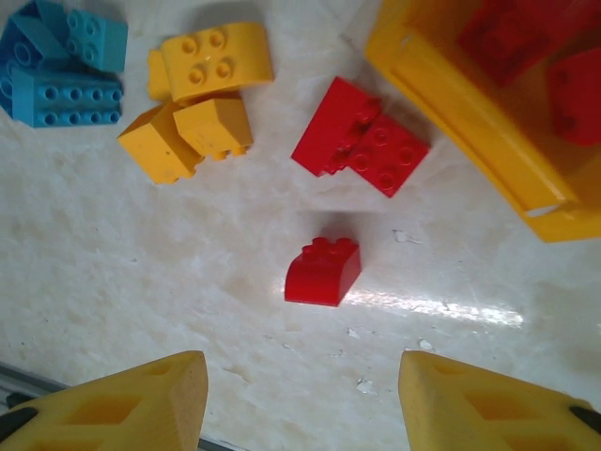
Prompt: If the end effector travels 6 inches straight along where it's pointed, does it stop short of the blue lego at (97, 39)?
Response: yes

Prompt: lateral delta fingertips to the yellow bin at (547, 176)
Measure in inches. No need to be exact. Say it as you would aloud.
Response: four inches to the right

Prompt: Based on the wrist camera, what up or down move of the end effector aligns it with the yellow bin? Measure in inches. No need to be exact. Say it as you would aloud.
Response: one inch up

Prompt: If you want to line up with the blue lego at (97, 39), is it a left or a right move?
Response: left

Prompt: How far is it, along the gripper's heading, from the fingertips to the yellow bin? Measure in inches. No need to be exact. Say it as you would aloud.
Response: three inches

